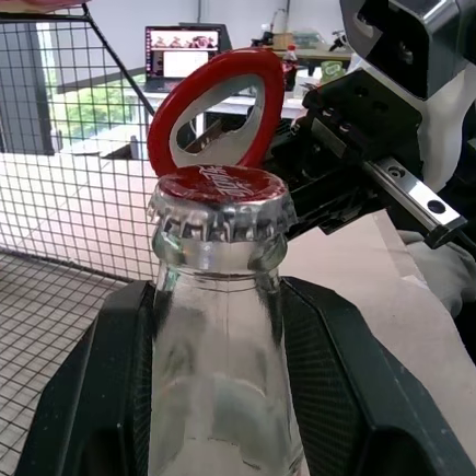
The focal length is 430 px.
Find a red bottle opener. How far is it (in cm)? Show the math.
Position in the image: (236, 70)
Endpoints: (154, 116), (281, 104)
Apparent span = sqrt((281 - 154)^2 + (116 - 104)^2) = 128 px
Actual span ≈ 4.3 cm
Distance = focal length * actual span / apparent span = 430 * 4.3 / 128 = 14.4 cm
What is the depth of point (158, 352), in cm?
9.9
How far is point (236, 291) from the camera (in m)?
0.089
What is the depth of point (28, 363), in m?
0.298
